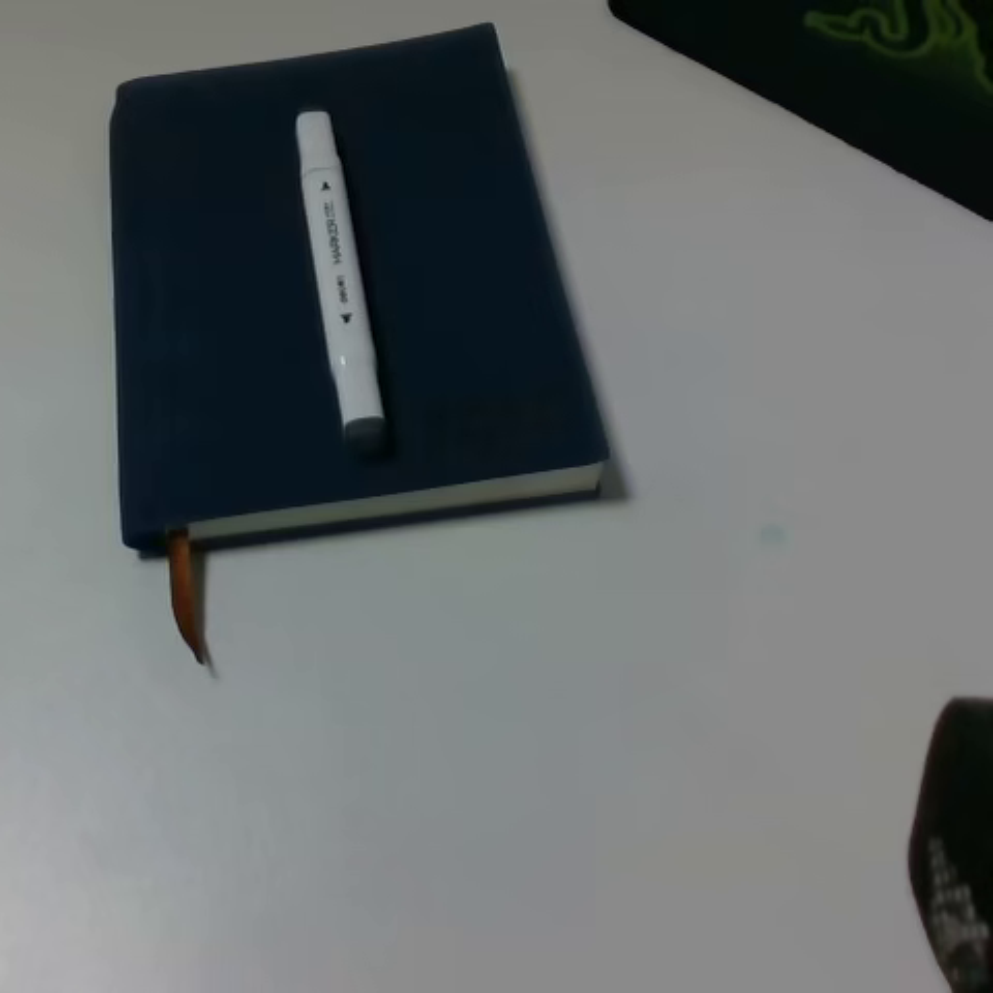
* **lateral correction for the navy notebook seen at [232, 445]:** Left.
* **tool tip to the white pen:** 29.8 cm.
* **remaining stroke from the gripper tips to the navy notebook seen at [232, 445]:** 27.8 cm.
